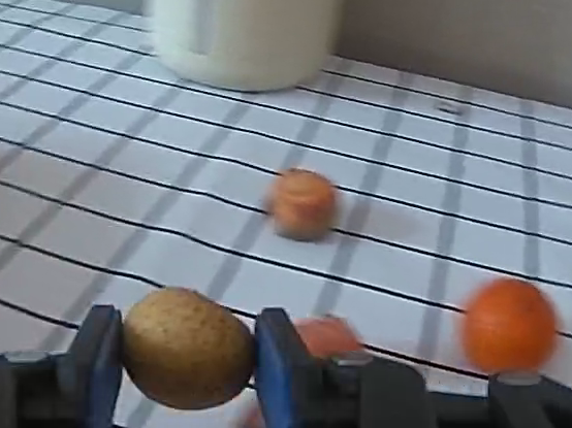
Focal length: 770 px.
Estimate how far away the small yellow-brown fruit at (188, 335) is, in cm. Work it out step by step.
Actual size: about 2.3 cm
Edges: (188, 289), (188, 410)
Size in pixels = 410 - 289 = 121 px
Depth = focal length * actual size / size in pixels = 770 * 2.3 / 121 = 14.6 cm
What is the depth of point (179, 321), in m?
0.136
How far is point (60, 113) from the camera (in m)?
0.479
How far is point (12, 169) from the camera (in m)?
0.414
